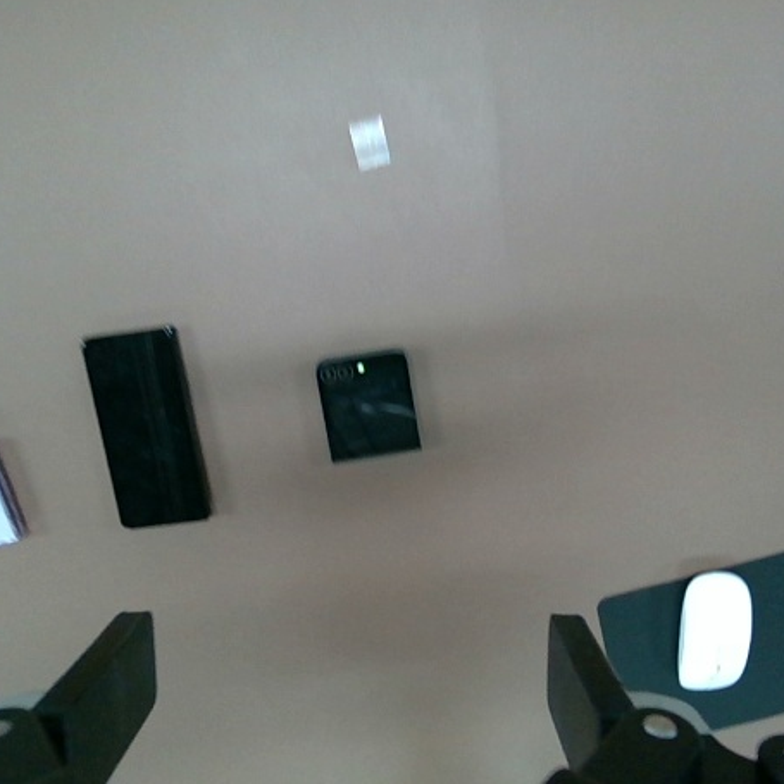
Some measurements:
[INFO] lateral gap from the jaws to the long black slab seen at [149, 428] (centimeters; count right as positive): -18.2
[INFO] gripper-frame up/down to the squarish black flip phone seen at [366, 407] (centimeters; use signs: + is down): -0.7
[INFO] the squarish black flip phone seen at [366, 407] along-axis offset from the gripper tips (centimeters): 36.4
